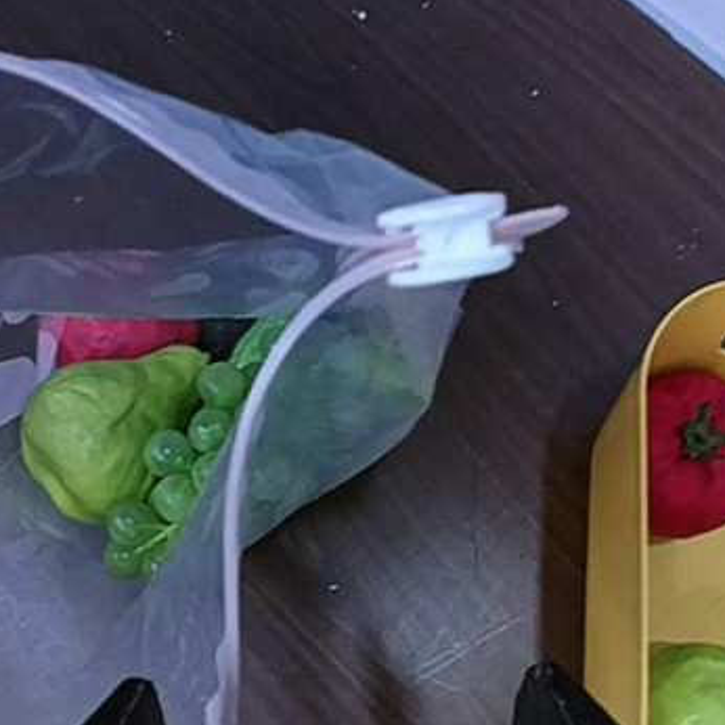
If the gripper were moved 40cm forward, would its fingertips pass beyond the red tomato near 707,445?
(A) No
(B) Yes
=> B
Camera stays still; the red tomato near 707,445 moves. Right or left to be horizontally centred?
(A) left
(B) right
=> A
